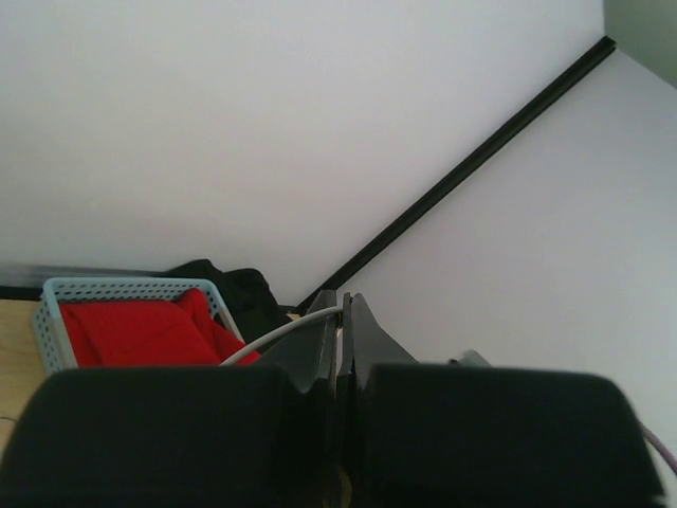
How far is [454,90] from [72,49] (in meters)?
0.592

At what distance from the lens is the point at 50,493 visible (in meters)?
0.029

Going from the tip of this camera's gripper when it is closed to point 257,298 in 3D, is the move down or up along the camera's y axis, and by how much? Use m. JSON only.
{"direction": "down", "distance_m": 0.077}

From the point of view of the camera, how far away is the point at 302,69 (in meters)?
0.562

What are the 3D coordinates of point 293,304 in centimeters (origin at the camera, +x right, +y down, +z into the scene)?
(-12.6, 13.4, 113.6)

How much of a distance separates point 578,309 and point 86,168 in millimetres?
887

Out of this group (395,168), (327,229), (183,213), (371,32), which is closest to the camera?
(371,32)

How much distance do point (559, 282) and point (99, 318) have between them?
0.841 metres

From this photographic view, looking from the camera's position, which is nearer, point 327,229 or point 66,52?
point 66,52

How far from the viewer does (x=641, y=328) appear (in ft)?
2.529

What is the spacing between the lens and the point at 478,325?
3.021 ft

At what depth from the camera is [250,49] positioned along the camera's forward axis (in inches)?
19.81

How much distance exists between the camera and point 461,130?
863mm

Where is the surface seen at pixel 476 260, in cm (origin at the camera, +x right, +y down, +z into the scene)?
(31.1, 1.3, 94.0)

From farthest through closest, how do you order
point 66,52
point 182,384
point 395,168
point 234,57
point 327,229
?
point 327,229 > point 395,168 > point 234,57 > point 66,52 > point 182,384

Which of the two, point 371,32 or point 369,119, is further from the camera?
point 369,119

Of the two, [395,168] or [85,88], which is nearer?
[85,88]

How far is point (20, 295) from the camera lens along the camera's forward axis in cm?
60.4

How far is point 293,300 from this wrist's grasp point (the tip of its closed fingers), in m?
0.976

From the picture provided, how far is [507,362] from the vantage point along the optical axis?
888mm

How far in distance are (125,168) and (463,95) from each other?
0.598m

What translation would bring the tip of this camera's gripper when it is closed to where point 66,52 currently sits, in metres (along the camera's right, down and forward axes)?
(-0.269, -0.222, 0.263)

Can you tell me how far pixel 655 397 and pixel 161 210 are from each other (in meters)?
0.920

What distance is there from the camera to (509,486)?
2.9cm

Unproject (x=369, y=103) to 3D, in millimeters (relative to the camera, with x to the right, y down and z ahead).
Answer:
(49, -247, 673)

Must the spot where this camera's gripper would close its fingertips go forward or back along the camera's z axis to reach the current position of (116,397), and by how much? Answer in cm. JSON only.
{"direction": "back", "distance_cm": 11.6}

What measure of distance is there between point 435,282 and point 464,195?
0.706 ft
